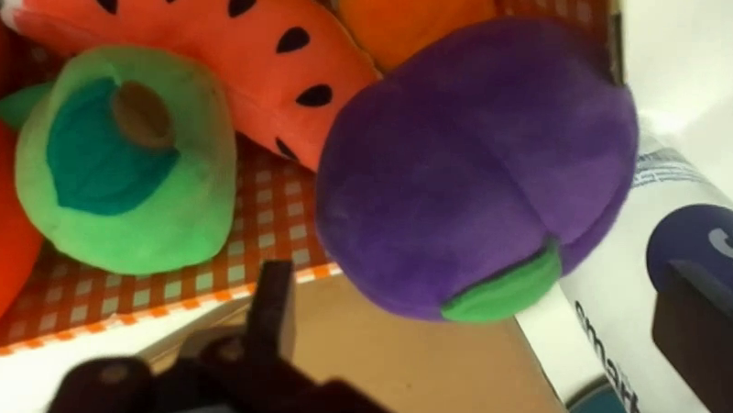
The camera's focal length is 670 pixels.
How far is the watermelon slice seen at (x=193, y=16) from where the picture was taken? 211 mm
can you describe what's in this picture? a close-up of soft plush fruit on an orange and white checked surface, with a white package printed with dark lettering off to the right and dark gripper parts along the bottom.
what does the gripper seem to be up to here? it looks like it's picking up or placing plush fruit toys.
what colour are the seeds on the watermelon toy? black
